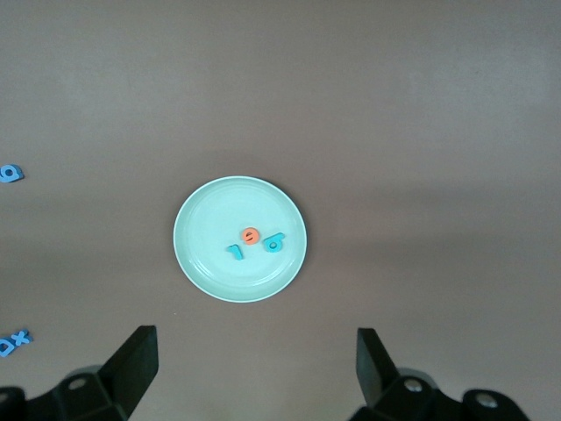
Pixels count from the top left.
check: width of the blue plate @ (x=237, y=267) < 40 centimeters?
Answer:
yep
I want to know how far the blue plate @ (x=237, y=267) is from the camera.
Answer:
53.9 centimeters
